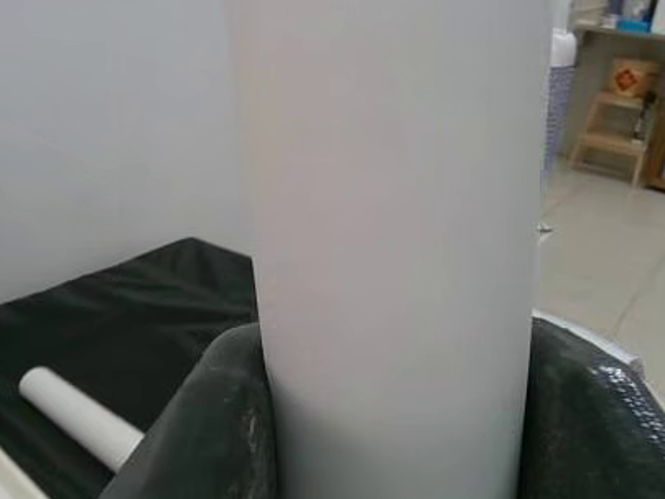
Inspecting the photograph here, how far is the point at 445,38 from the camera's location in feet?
0.208

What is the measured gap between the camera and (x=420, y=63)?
0.064m

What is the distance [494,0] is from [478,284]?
2.7cm

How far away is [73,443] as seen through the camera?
43.4 cm

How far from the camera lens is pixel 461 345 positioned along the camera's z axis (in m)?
0.069

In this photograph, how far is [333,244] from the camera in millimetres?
68

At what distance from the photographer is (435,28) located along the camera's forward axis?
0.063 m

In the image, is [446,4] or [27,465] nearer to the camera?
[446,4]

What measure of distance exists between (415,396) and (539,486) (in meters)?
0.020

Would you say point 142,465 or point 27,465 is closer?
point 142,465

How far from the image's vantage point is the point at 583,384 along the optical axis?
71 mm

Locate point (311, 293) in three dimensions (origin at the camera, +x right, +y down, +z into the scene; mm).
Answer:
(-2, 5, 70)

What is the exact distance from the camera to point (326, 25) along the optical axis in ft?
0.209

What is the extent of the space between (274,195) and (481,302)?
0.024 meters

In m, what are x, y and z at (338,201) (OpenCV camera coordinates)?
(0.001, -0.005, 0.067)

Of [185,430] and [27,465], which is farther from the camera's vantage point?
[27,465]

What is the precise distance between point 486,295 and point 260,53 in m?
0.033

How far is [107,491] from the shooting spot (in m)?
0.062

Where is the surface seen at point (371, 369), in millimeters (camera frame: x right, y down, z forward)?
(4, 12, 69)
